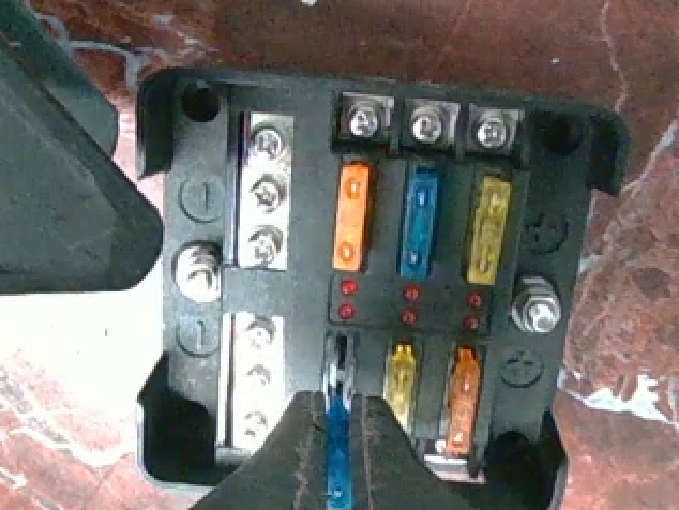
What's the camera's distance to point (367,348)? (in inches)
That's 6.6 in.
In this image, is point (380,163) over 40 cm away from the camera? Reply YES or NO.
NO
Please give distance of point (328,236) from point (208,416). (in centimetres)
Roughly 5.3 cm.
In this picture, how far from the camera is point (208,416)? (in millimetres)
I'd say 185 mm.
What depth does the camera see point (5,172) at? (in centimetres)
Close to 11.7 cm.
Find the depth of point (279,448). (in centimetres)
Approximately 11.4 cm.
